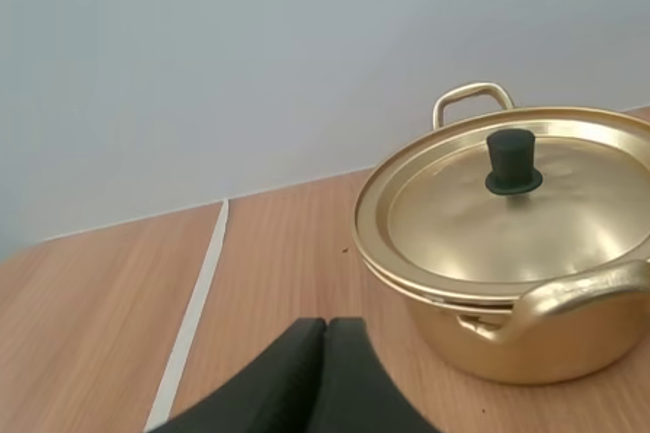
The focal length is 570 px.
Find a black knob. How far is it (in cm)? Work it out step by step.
Pixel: (512, 175)
Edge pixels: (507, 130), (515, 194)
Apparent size = √((515 − 507)² + (194 − 130)²) = 64 px
Real size ≈ 3.1 cm
Depth = focal length × real size / apparent size = 570 × 3.1 / 64 = 27.6 cm
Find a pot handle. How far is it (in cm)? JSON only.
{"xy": [633, 281], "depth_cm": 19.0}
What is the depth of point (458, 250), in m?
0.260
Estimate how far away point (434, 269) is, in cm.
25.6
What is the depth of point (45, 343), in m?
0.388
